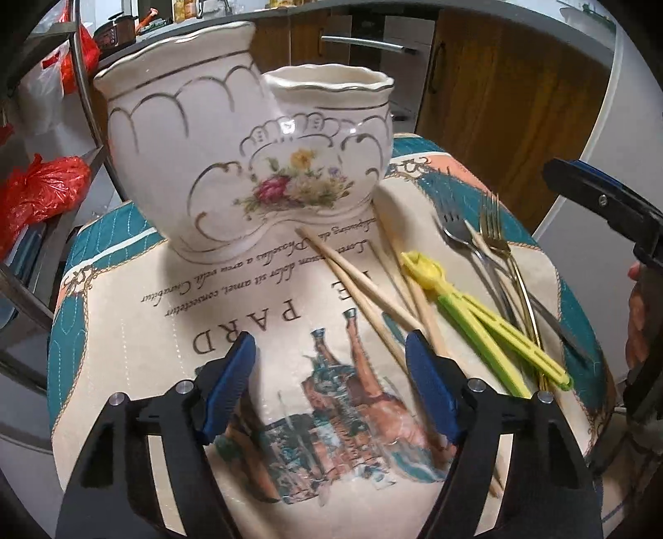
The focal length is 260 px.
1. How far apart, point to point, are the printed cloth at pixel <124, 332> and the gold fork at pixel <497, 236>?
About 11.1 in
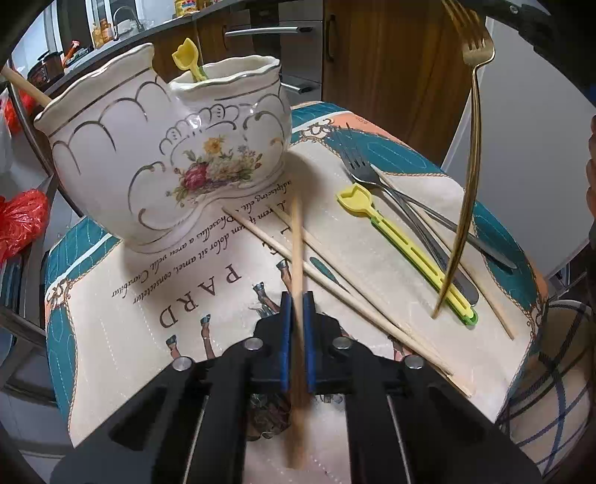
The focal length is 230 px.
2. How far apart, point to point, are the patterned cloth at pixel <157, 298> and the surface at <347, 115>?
About 11.1 in
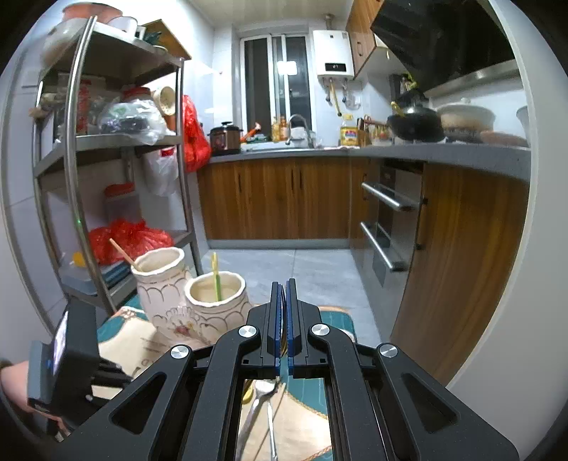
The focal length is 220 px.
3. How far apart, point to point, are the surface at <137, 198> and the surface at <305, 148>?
About 58.4 in
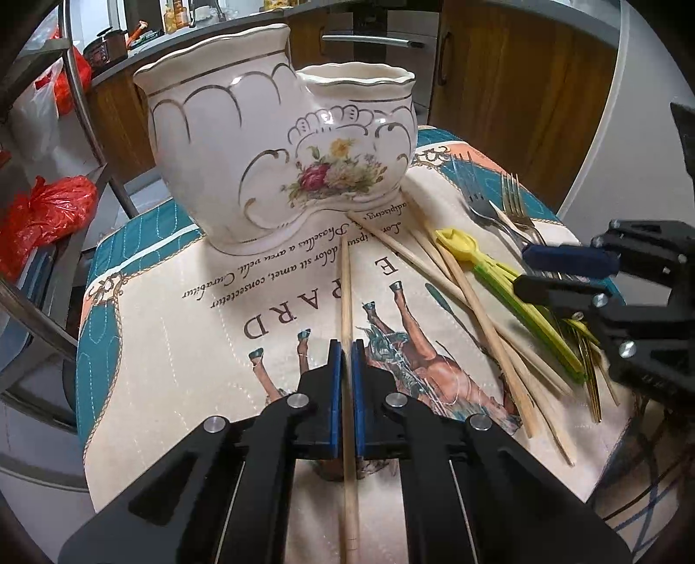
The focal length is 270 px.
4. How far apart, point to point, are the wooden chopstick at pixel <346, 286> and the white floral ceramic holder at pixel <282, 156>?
About 3.1 in
